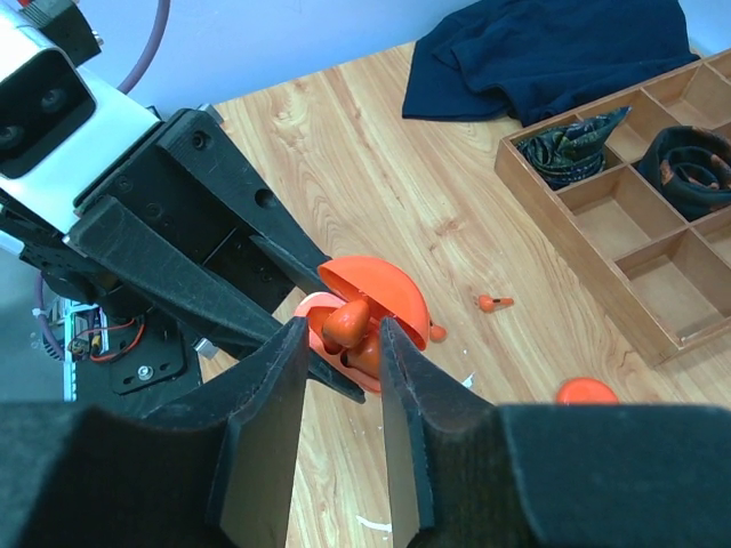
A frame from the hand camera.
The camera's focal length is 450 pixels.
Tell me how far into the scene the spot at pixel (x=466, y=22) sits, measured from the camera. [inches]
25 in.
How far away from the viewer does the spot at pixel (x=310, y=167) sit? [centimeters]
54 cm.
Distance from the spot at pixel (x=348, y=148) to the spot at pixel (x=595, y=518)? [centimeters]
The distance is about 55 cm.
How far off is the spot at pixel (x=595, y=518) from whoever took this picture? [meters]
The camera is 0.03 m from the spot at pixel (x=595, y=518).
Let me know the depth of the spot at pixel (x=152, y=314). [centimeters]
Looks like 45 cm.
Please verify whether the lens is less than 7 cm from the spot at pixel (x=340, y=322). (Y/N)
N
